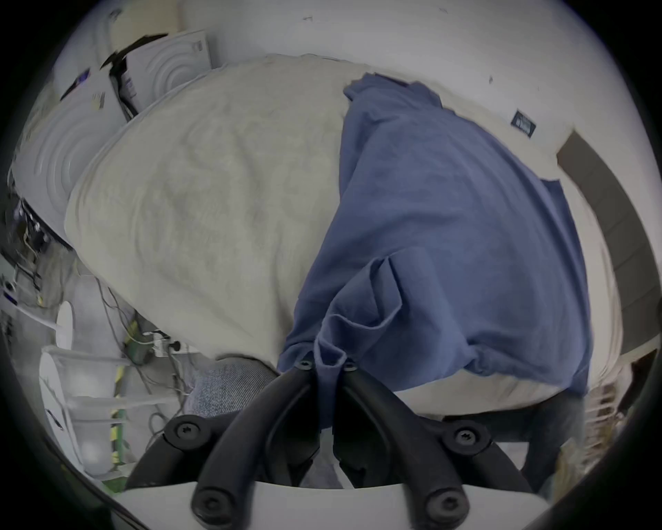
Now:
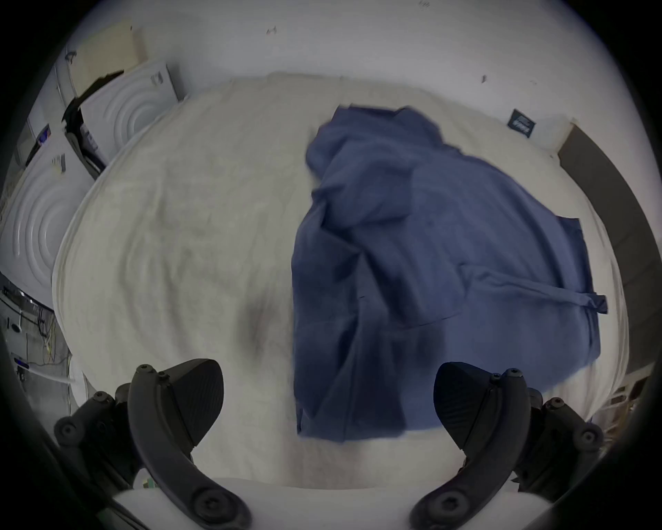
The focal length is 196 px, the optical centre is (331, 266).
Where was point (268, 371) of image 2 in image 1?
[317, 165]
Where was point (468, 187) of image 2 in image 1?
[460, 130]
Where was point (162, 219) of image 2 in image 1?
[228, 112]
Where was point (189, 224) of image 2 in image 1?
[256, 112]
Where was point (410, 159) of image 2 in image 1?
[417, 107]
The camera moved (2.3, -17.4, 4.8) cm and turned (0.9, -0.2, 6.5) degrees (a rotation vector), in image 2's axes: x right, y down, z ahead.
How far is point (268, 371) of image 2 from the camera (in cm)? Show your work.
Same point in image 1: (317, 165)
Lens distortion: too large to triangulate
Depth by eye ~ 13.1 cm
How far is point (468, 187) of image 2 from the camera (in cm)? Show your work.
Same point in image 1: (460, 130)
Lens distortion: too large to triangulate
Depth by eye ~ 22.7 cm
